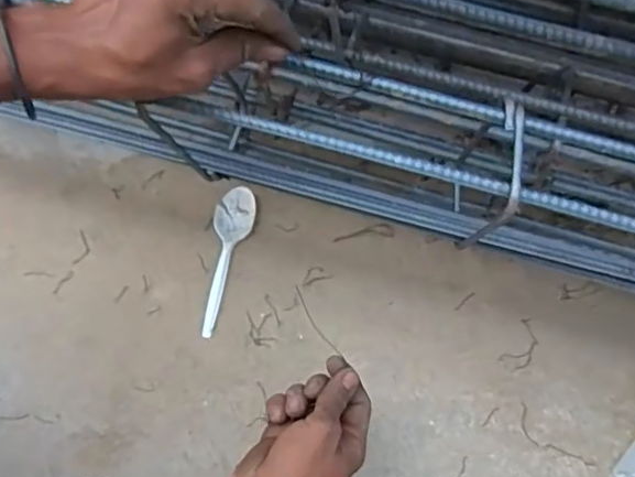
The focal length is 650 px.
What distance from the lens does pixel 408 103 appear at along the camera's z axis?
0.501 meters

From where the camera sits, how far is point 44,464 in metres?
0.552

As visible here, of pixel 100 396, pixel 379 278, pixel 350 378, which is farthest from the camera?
pixel 379 278

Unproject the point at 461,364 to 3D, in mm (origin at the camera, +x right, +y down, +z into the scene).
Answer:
(137, 120, 612)

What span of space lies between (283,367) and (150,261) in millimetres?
173

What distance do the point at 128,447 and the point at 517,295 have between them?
397 mm

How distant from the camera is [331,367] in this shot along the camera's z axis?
0.497m

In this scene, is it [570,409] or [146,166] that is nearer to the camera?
[570,409]

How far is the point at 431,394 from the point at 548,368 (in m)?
0.115

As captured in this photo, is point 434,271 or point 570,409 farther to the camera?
point 434,271

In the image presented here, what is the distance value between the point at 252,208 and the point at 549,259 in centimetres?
30.1

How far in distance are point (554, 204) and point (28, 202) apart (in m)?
0.514

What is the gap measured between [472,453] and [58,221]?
1.515 ft

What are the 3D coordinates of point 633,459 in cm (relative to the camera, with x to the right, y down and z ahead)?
(27.5, 19.3, 55.7)

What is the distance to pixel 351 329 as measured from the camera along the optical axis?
623mm

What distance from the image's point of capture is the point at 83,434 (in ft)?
1.858

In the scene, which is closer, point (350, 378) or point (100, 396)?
point (350, 378)

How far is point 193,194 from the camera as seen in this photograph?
2.233ft

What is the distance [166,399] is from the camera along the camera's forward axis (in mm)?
585

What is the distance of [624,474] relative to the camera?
568 millimetres

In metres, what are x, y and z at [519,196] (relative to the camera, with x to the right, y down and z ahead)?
(0.123, -0.025, 0.401)

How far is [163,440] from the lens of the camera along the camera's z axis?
0.567m

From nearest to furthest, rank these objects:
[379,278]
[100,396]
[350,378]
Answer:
[350,378]
[100,396]
[379,278]
